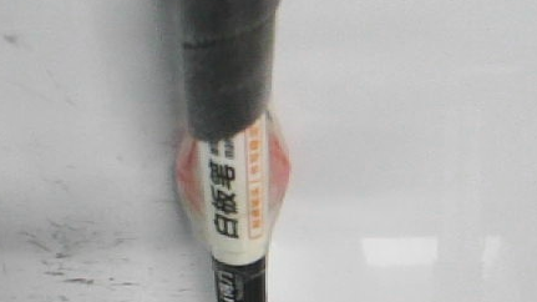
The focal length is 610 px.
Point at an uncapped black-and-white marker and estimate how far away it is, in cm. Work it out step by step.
Pixel: (231, 210)
Endpoints: (176, 180), (288, 180)
Apparent span = 288 - 176 = 112 px
True span ~ 2.9 cm
Depth = focal length * true span / apparent span = 610 * 2.9 / 112 = 15.8 cm
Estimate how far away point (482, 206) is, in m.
0.181
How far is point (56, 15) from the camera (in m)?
0.138
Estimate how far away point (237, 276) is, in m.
0.161
